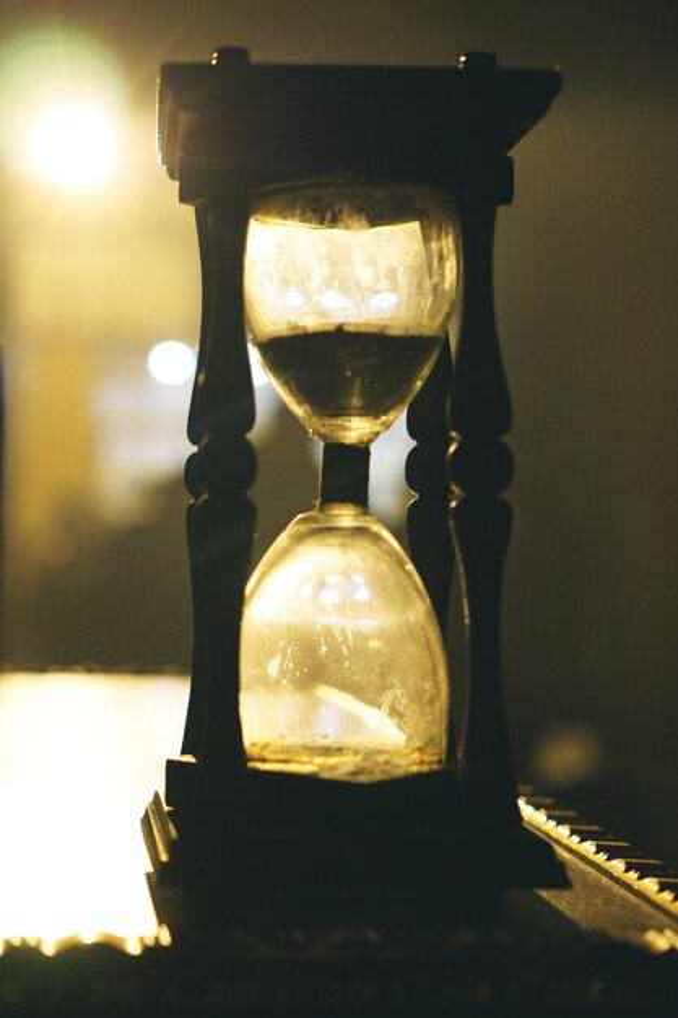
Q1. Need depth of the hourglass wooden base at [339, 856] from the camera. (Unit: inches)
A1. It's about 18.0 in away.

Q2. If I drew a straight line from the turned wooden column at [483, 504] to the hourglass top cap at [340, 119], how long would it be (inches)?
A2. Looks like 3.2 in.

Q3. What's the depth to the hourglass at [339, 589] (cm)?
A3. That's 49.3 cm.

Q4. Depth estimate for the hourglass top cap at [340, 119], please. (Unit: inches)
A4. It's roughly 18.4 in from the lens.

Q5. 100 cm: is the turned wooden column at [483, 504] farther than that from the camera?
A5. no

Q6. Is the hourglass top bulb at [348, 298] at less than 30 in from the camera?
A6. yes

